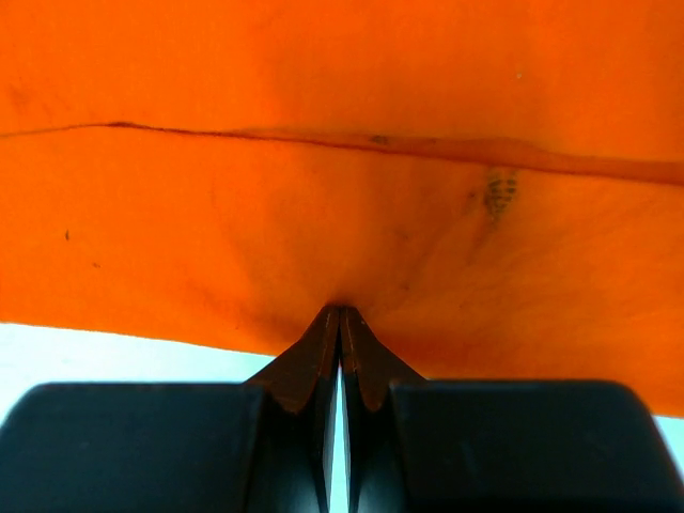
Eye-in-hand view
Which of these is closer to the viewer: the surface at 471,20 or the surface at 597,306? the surface at 471,20
I'd like the distance from the camera to the surface at 315,201. Use m. A rough figure will do. 0.12 m
Depth reading at the surface at 654,148 (m)? A rough figure will do. 0.10 m
What distance is the surface at 29,97 from the camera at (m)? A rough figure will do. 0.12 m
From where this photo was taken, how far away is the surface at 86,205 (m)? A rough figure will do. 0.13 m
distance from camera to the surface at 473,166 (m)? A rough figure will do. 0.11 m
need distance the surface at 654,148 to the surface at 29,97
Use m. A rough figure will do. 0.17 m
